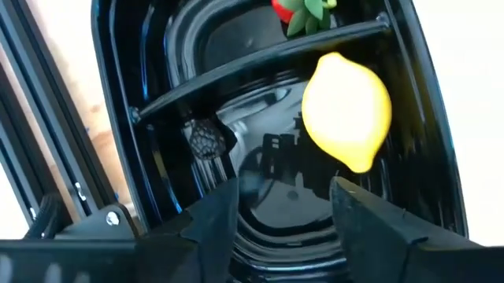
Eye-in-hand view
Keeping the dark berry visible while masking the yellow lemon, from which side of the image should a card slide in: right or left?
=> right
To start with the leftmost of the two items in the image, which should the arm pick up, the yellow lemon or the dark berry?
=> the dark berry
